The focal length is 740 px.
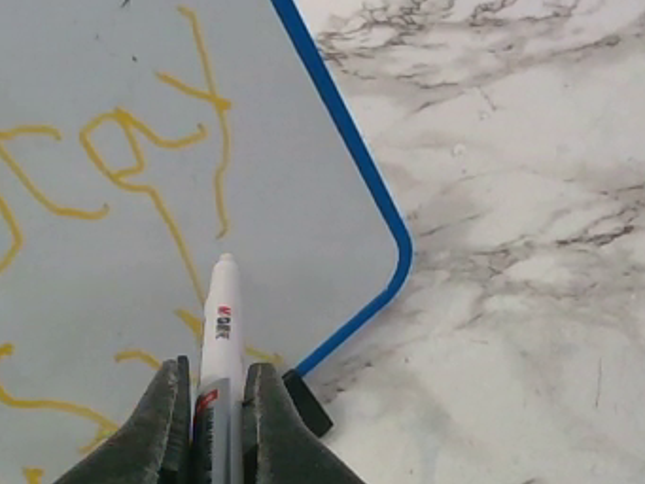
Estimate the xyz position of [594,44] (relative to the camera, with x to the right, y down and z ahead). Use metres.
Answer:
(0.126, -0.092, 0.362)

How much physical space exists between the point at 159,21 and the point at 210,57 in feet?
0.060

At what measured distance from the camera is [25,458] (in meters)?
0.229

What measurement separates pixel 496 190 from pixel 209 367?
0.209 m

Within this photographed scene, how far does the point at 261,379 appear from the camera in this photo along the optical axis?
13.4 cm

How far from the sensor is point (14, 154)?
192 mm

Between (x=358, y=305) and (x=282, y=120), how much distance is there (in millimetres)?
83

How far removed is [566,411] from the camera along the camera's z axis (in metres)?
0.279

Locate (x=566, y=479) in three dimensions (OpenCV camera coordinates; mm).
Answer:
(87, 85, 267)

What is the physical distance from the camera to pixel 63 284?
0.214 m

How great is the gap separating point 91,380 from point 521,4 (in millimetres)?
279

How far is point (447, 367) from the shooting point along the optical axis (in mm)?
294

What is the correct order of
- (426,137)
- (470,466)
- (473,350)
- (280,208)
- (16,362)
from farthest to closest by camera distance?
(426,137) > (473,350) > (470,466) > (280,208) > (16,362)

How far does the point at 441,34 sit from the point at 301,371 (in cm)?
19.3

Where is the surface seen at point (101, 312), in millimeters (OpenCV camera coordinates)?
(-69, 22, 224)

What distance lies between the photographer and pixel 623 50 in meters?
0.358

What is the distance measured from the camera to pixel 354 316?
285 mm

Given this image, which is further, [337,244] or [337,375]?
[337,375]

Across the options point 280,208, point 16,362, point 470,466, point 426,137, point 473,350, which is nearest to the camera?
point 16,362

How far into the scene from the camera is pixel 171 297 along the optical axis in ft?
0.774

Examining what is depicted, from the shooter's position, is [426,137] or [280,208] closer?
[280,208]

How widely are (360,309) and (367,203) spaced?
4.4cm

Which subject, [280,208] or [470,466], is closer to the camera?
[280,208]
